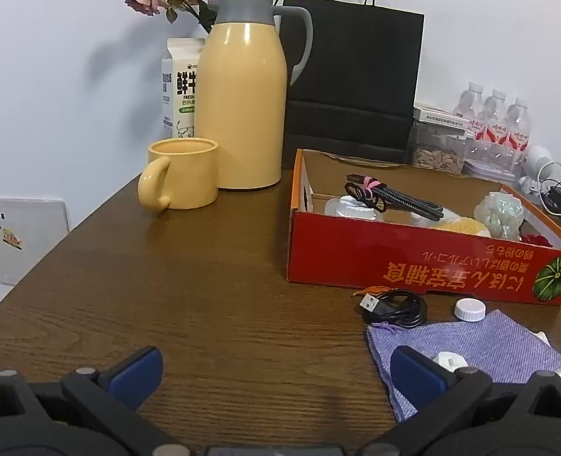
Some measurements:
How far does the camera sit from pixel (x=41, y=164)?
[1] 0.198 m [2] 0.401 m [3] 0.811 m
3
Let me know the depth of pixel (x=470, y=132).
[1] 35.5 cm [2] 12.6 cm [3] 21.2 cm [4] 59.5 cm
4
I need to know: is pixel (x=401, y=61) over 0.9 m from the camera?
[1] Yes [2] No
2
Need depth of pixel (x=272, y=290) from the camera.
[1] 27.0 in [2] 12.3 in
2
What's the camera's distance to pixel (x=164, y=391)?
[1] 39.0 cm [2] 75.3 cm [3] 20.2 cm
3
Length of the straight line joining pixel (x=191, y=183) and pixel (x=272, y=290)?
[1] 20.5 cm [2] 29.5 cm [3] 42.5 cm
1
